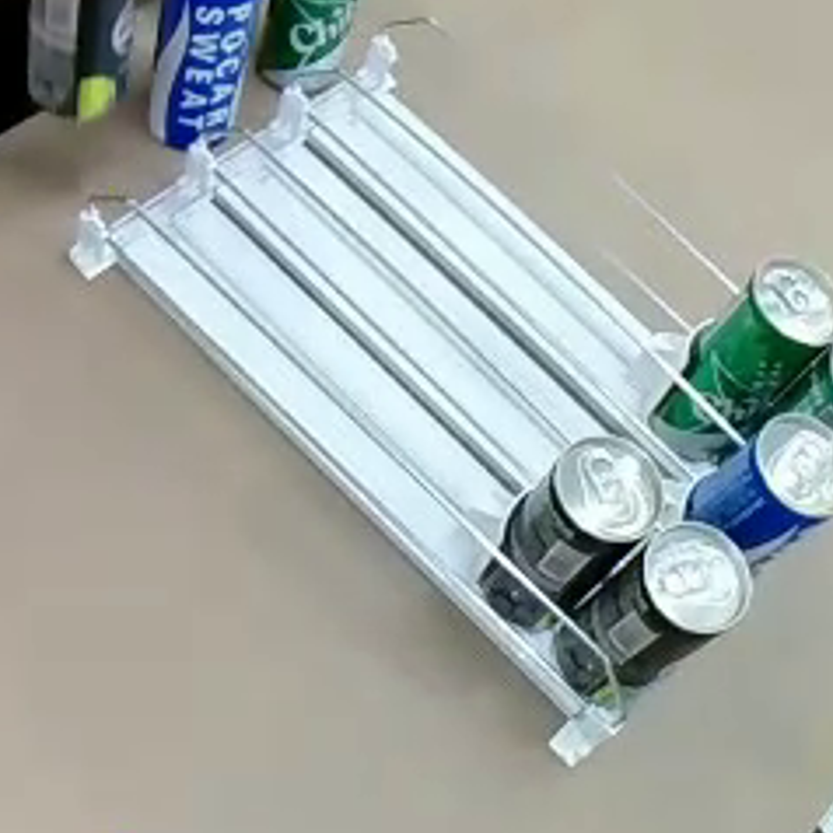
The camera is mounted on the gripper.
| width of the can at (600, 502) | 4.9 cm. |
